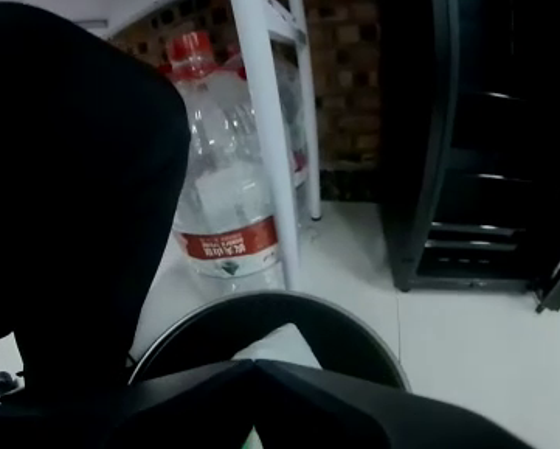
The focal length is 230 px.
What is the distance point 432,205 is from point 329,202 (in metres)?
0.473

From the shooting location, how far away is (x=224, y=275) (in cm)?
36.3

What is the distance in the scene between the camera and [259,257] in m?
0.357

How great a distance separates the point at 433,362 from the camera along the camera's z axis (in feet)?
1.024

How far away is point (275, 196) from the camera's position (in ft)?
1.074

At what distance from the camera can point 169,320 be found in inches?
18.39

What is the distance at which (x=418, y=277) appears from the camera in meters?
0.411

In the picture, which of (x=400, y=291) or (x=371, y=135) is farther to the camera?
(x=371, y=135)

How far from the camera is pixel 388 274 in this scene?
1.618 feet

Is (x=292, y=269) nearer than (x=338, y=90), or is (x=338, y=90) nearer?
(x=292, y=269)

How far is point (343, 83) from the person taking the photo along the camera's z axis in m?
0.597

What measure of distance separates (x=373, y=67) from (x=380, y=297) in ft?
1.861

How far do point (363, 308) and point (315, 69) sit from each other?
0.613 m

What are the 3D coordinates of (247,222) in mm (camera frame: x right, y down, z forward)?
(-46, -2, 330)

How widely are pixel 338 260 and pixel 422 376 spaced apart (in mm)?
309

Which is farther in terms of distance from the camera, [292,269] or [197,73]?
[292,269]

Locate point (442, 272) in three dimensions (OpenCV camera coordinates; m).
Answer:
(0.317, 0.087, 0.407)
